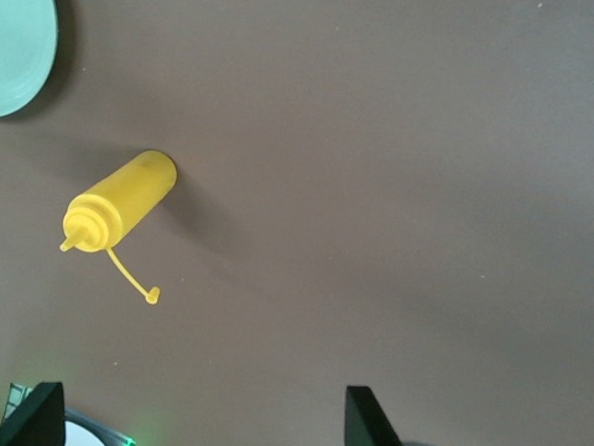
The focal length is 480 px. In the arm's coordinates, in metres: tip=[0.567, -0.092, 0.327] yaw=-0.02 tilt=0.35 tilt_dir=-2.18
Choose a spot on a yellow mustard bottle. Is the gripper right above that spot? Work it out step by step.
Yellow mustard bottle: pixel (102, 216)
Going straight down, the gripper lands at: (294, 150)
Error right in the image ≈ -0.132 m
Error up in the image ≈ -0.020 m
Image right, in the arm's axes = (cos(yaw), sin(yaw)) = (cos(-0.02), sin(-0.02)) = (1.000, -0.020)
Image up, in the arm's axes = (-sin(yaw), cos(yaw)) = (0.020, 1.000)
Move = error right · image right + error up · image up = -0.132 · (1.000, -0.020) + (-0.020) · (0.020, 1.000) = (-0.132, -0.017) m
New position = tip + move = (0.567, -0.092) + (-0.132, -0.017) = (0.435, -0.109) m
Distance to move = √((-0.132)² + (-0.017)²) = 0.133 m
Lined up (within 0.02 m)? 0.133 ≥ 0.02, so no
